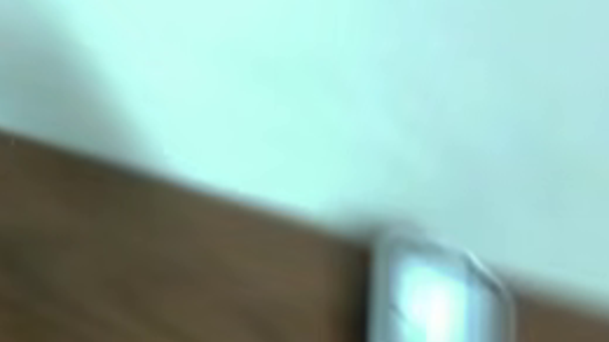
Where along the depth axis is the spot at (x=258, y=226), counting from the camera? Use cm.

The spot at (x=258, y=226) sits 61.4 centimeters from the camera.

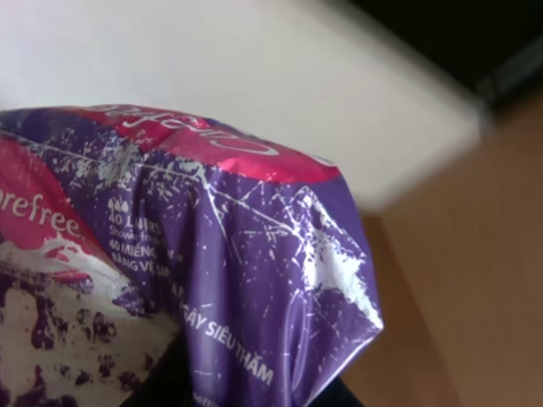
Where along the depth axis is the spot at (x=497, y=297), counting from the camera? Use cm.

The spot at (x=497, y=297) sits 88.8 centimeters from the camera.

